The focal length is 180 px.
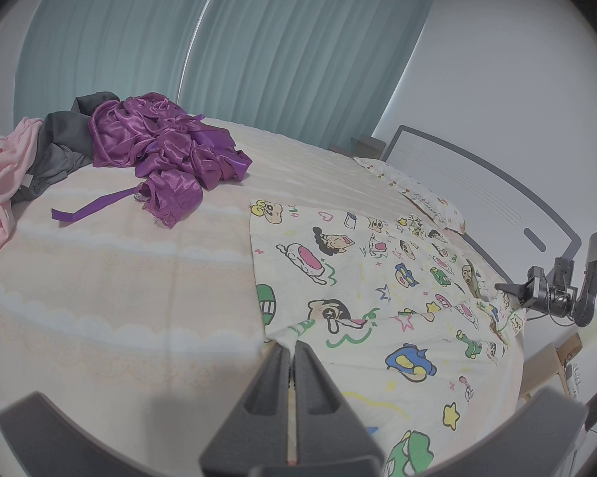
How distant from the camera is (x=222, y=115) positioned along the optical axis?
109.5 cm

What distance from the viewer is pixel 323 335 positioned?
10.3cm

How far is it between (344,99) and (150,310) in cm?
181.3

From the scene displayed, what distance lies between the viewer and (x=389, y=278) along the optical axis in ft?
0.697

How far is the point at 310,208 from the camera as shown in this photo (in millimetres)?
266

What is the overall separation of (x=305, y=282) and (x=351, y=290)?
4.3 cm

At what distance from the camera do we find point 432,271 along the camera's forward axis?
0.958ft

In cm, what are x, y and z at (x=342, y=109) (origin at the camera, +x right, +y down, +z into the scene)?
(39.1, -111.9, 138.6)

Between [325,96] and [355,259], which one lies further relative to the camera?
[325,96]

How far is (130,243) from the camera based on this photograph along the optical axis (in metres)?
0.119

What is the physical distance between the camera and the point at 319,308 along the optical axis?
129mm

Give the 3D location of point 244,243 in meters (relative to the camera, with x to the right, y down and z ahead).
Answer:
(-0.052, 0.004, 0.174)

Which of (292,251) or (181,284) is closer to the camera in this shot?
(181,284)

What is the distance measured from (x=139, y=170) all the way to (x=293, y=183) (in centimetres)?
26.8

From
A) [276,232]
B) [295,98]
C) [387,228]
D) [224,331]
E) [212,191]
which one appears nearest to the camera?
[224,331]

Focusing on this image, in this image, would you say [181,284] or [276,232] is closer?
[181,284]

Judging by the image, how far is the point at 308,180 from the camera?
417 millimetres

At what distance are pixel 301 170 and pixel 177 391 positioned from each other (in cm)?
49.3

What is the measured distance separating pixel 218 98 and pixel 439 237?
4.743 ft

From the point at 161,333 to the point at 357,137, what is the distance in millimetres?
1986

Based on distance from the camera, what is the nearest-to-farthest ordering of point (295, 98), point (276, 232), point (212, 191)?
point (276, 232)
point (212, 191)
point (295, 98)

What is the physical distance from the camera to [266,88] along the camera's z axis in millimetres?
1081

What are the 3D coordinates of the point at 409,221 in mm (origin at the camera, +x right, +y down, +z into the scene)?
(284, -45, 429)
